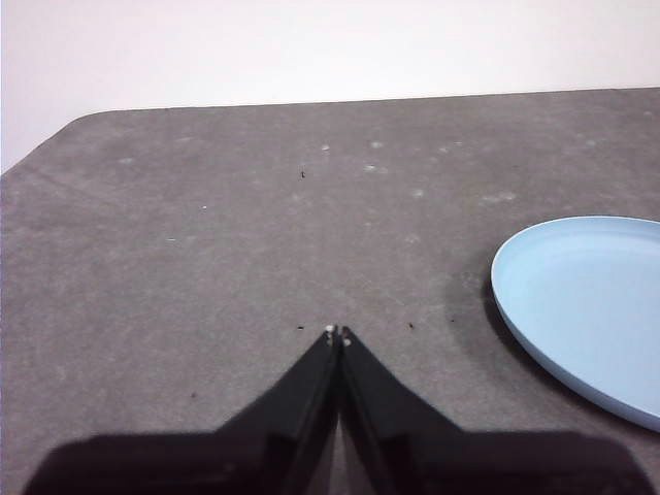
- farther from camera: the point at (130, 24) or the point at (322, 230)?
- Looking at the point at (130, 24) and the point at (322, 230), the one further back is the point at (130, 24).
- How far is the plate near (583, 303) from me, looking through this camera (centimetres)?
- The depth of the plate near (583, 303) is 31.4 centimetres.
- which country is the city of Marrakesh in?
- Marrakesh is in Morocco.
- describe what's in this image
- A dark gripper is over a worn greyish-brown surface with a light blue plate partly in view on the right and a pale background behind.
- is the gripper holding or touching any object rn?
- No, the gripper doesn't appear to be holding anything.
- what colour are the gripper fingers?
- The gripper fingers are black.
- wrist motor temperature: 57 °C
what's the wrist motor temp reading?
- The wrist motor temperature is 57 °C.
